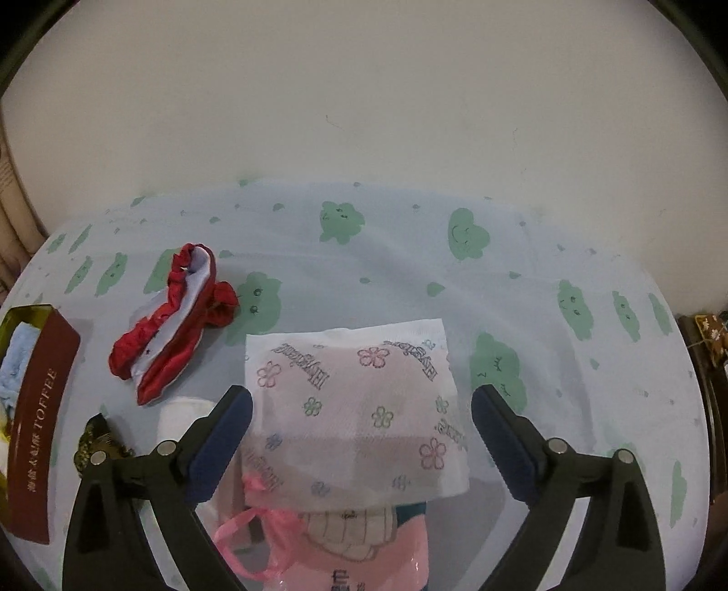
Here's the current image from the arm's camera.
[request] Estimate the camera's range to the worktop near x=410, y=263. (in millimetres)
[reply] 233 millimetres
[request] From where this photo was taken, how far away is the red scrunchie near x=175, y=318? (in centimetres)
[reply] 14.7 centimetres
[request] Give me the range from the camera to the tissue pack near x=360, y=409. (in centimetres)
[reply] 10.9 centimetres
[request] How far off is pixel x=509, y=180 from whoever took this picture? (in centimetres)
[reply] 27.3 centimetres
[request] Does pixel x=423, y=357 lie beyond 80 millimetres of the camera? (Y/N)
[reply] Y
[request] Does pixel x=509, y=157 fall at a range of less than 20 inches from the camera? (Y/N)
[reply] Y
